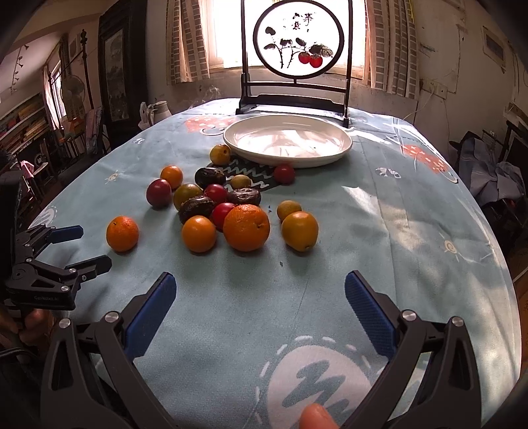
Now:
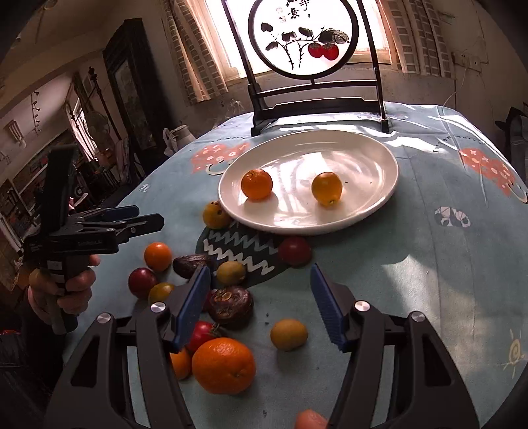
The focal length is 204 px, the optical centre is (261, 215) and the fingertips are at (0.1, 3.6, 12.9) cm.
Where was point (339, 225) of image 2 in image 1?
[313, 162]
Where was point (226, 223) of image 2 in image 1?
[227, 161]
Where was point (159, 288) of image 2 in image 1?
[183, 187]
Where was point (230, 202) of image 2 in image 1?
[235, 145]
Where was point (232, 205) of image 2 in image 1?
[235, 148]
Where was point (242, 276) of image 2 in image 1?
[249, 184]
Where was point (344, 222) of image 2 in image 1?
[318, 158]
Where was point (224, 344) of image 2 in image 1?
[249, 206]
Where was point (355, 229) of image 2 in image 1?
[322, 169]
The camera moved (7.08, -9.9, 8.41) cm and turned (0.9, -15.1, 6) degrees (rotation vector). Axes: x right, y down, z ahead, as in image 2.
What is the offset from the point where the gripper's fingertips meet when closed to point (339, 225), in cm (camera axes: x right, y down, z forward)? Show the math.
In image 1: (313, 162)
Lens distortion: too large to triangulate
Depth: about 17.4 cm
Right of the camera: about 7.0 cm
Down from the camera: about 0.9 cm
Offset = (right, down, depth) - fingertips = (7.0, 0.9, 17.4) - (0.1, 3.6, 12.9) = (6.9, -2.7, 4.5) cm
Between the fingers? no
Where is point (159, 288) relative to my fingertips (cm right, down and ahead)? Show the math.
In image 1: (183, 187)
Lens distortion: too large to triangulate
Depth: about 17.4 cm
Right of the camera: about -10.2 cm
Down from the camera: about 7.2 cm
Offset = (right, down, depth) - fingertips = (-10.2, 7.2, 17.4) - (0.1, 3.6, 12.9) = (-10.3, 3.6, 4.5) cm
Between the fingers? no
